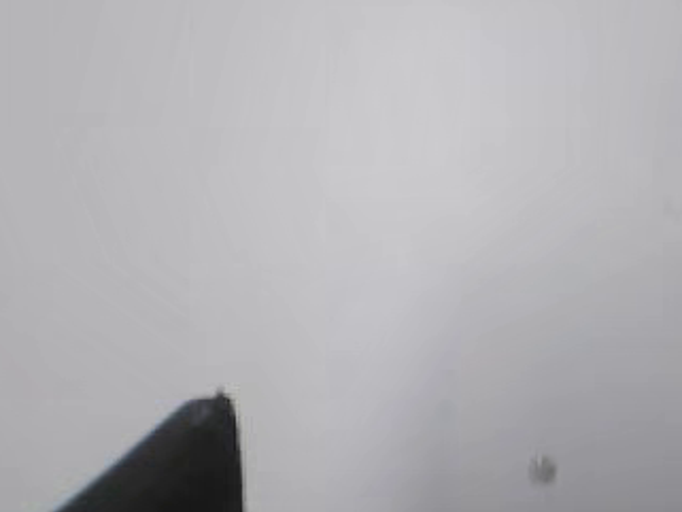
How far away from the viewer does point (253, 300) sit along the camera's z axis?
29.9 centimetres

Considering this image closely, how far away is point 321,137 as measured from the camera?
0.985 feet

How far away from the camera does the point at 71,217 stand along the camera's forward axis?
12.20 inches

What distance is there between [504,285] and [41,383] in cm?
13.2

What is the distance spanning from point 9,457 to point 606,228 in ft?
0.579

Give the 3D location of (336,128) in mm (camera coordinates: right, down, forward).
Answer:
(-1, -37, 300)

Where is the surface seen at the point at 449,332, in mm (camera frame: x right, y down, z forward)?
(30, 21, 289)

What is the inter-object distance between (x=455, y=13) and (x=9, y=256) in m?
0.145

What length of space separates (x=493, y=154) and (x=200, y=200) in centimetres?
8.5

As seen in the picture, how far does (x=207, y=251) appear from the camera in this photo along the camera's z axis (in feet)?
0.993

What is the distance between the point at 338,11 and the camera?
0.303 m

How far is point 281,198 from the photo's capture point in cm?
30.1

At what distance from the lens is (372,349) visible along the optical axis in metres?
0.292

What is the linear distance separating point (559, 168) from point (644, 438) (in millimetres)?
77

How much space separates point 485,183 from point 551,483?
0.084 meters

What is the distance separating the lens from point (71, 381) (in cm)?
30.5

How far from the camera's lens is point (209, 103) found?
1.006 feet

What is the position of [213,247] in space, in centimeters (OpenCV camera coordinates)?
(-3.6, -0.3, 30.2)
